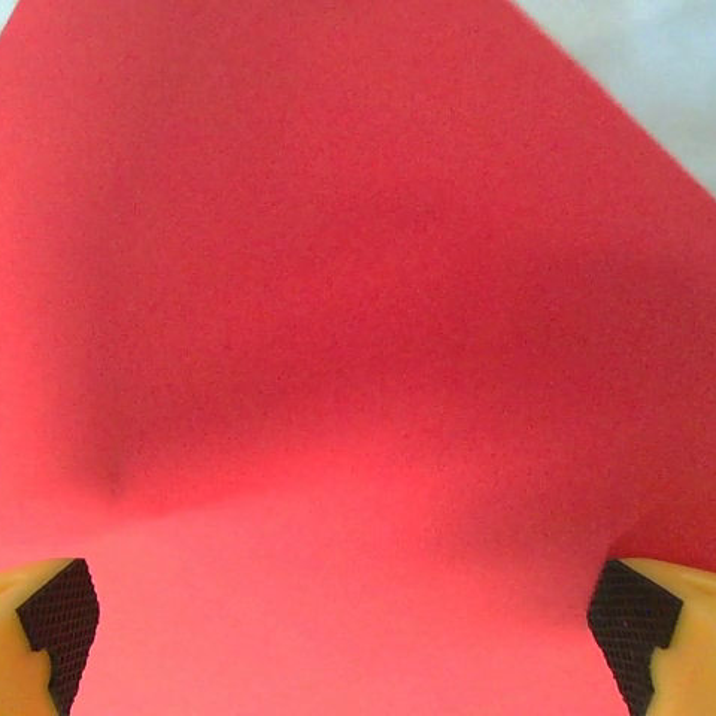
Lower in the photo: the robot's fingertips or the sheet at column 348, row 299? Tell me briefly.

The robot's fingertips are lower in the photo.

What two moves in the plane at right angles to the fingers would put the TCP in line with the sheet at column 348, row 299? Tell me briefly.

Just 0 mm to the left and 42 mm up.

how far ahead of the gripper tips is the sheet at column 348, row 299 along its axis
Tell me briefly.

About 16 mm.

